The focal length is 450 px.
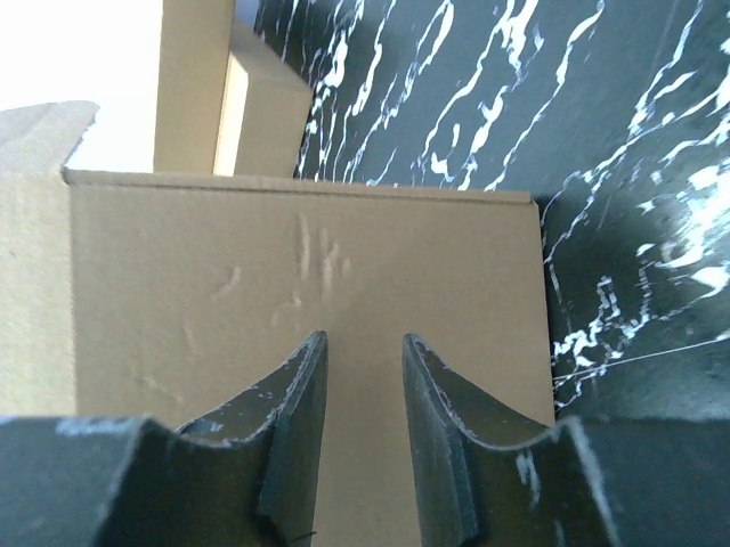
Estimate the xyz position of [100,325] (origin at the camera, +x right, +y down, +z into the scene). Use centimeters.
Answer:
(-8.3, 1.5, 13.7)

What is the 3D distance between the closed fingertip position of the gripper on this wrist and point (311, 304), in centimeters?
2.4

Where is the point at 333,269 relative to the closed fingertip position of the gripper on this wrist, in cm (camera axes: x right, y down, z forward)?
(-1.1, -2.3, 1.6)

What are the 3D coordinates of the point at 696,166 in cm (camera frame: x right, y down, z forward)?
(11.3, -3.9, 15.3)

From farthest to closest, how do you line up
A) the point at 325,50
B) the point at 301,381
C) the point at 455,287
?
1. the point at 325,50
2. the point at 455,287
3. the point at 301,381

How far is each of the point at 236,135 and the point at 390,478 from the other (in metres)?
0.336

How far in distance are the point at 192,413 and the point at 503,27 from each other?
223mm

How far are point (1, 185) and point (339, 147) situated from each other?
264mm

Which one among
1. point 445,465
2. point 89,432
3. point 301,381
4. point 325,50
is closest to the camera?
point 89,432

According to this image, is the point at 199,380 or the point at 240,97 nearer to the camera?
the point at 199,380

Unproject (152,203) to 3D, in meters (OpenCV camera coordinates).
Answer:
(-0.070, -0.024, 0.144)

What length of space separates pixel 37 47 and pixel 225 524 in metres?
0.664

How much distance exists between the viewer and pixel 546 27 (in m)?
0.200

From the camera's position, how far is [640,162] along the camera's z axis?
6.62 inches

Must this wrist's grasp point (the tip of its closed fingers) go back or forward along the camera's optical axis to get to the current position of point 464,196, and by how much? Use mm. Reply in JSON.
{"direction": "forward", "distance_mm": 39}

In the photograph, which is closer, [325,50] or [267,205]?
[267,205]

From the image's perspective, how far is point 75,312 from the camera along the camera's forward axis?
0.135 metres

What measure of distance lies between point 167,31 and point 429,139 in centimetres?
27.0

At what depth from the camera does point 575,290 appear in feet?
0.632

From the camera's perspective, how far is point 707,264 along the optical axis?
0.151 metres

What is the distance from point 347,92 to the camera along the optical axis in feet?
1.159

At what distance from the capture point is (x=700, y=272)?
0.152 m

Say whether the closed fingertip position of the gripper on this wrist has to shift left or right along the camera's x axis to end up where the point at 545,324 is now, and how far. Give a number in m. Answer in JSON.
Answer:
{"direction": "right", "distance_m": 0.082}

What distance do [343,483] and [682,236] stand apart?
15.0 cm

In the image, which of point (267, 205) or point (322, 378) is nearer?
point (322, 378)

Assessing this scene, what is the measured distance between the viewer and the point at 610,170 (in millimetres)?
178

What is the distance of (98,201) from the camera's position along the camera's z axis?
5.44 inches
